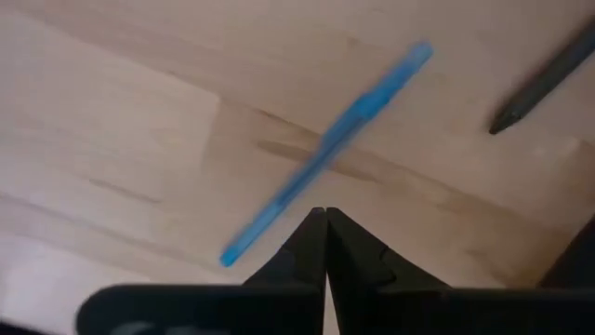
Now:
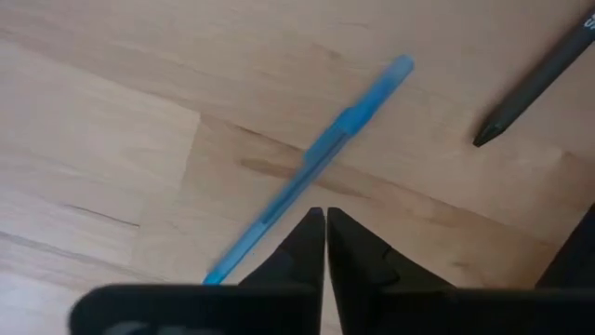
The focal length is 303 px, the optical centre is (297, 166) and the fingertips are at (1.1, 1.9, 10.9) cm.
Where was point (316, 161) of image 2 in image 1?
[330, 146]
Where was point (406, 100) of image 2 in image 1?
[424, 86]
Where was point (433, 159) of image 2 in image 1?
[448, 146]
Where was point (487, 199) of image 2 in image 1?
[500, 187]
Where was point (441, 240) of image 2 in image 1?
[451, 227]
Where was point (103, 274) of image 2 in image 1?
[126, 248]
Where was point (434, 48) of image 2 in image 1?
[453, 36]
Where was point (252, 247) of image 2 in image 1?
[266, 228]
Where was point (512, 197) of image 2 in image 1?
[526, 186]
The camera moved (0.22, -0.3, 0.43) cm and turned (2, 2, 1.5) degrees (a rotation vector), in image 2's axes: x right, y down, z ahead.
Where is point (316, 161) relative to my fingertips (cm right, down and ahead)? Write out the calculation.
In image 1: (330, 146)
Lens distortion: small
Without the rotation = (330, 146) rotated by (-2, -2, -1.5) degrees = (319, 156)
Shift in y = 156 - 161 = -5 px, too small to triangulate
Estimated depth: about 14.6 cm
Right of the camera = (x - centre x) * depth / focal length = (316 - 297) * 14.6 / 303 = 0.9 cm
Down from the camera = (y - centre y) * depth / focal length = (161 - 166) * 14.6 / 303 = -0.2 cm
From the fingertips = (right, down, depth) - fingertips = (0.9, -0.2, 14.6) - (1.1, 1.9, 10.9) = (-0.2, -2.1, 3.7) cm
Is that point where the fingertips would close? no
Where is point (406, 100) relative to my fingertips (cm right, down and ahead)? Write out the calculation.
In image 1: (424, 86)
Lens distortion: small
Without the rotation = (424, 86) rotated by (-2, -2, -1.5) degrees = (409, 95)
Shift in y = 95 - 100 = -5 px, too small to triangulate
Estimated depth: about 13.7 cm
Right of the camera = (x - centre x) * depth / focal length = (406 - 297) * 13.7 / 303 = 4.9 cm
Down from the camera = (y - centre y) * depth / focal length = (100 - 166) * 13.7 / 303 = -3.0 cm
From the fingertips = (right, down, depth) - fingertips = (4.9, -3.0, 13.7) - (1.1, 1.9, 10.9) = (3.8, -4.9, 2.8) cm
Is that point where the fingertips would close? no
